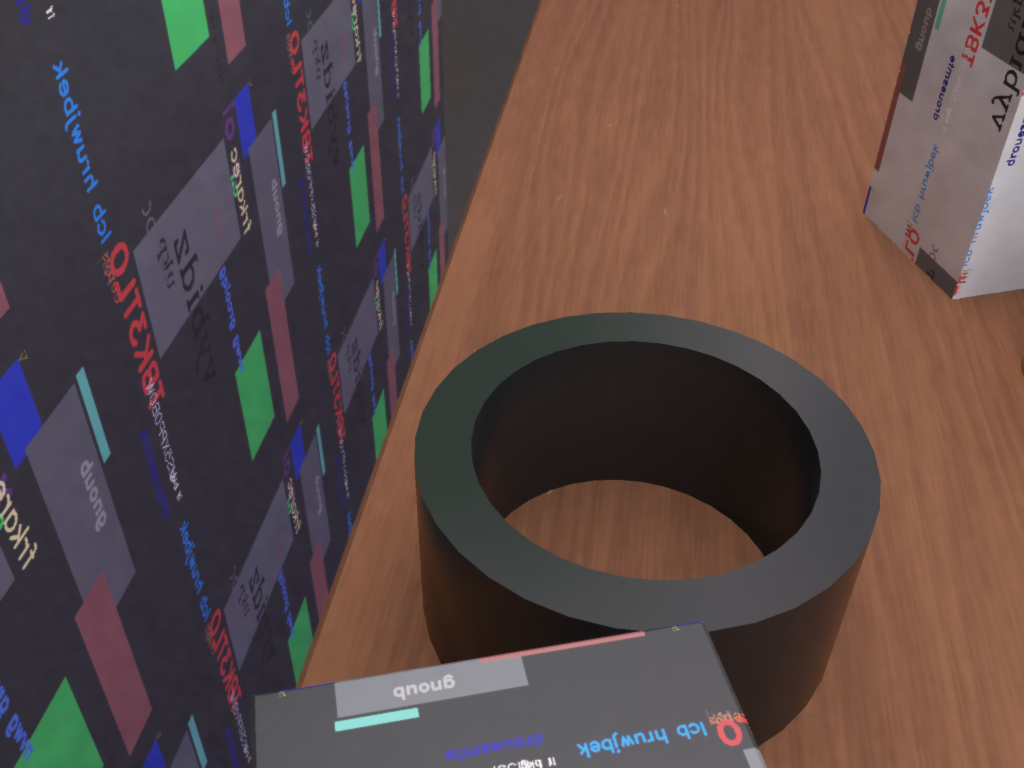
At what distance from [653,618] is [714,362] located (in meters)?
0.08

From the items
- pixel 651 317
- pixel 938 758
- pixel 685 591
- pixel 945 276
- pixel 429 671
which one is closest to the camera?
pixel 429 671

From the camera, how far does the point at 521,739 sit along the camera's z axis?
13.9 centimetres

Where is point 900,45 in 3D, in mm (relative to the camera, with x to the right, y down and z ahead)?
(201, -175, 538)

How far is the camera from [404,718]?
0.14 m

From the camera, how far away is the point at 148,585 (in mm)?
648

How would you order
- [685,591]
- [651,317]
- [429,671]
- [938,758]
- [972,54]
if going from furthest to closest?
[972,54]
[651,317]
[938,758]
[685,591]
[429,671]

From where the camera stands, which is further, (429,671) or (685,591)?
(685,591)

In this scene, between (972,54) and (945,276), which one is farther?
(945,276)

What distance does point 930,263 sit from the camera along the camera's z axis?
366mm

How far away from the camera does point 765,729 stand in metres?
0.22

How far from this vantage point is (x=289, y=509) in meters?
0.92

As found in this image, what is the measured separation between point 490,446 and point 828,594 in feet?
0.29

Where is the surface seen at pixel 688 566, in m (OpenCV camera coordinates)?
(0.045, 0.046, 0.265)

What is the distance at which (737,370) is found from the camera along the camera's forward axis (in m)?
0.25

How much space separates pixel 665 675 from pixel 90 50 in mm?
483

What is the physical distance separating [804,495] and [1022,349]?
14.5 centimetres

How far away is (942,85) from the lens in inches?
13.61

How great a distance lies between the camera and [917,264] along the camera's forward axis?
374 millimetres

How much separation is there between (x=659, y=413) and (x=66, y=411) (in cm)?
37.1

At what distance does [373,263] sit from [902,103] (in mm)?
816

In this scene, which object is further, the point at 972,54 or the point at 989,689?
the point at 972,54

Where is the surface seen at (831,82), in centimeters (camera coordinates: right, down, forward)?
(15.3, -14.5, 50.0)
